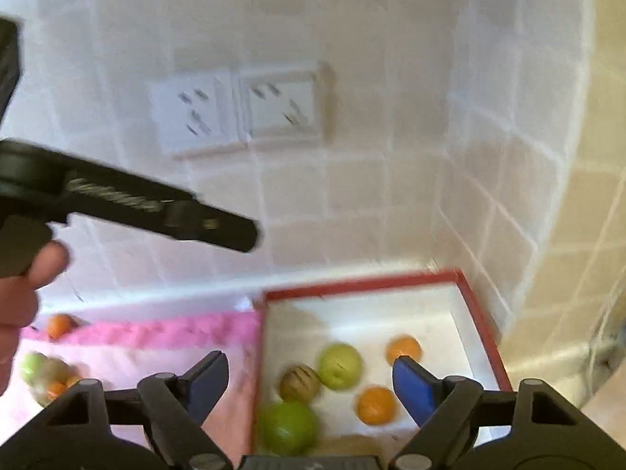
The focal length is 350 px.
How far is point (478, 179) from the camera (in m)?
0.327
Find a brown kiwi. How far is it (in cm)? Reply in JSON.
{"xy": [299, 382], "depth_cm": 31.8}
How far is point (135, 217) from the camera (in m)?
0.129
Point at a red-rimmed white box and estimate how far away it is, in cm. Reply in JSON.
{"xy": [477, 315], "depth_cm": 33.0}
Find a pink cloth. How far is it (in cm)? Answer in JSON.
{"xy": [146, 342], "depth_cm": 41.1}
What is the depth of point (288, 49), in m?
0.295
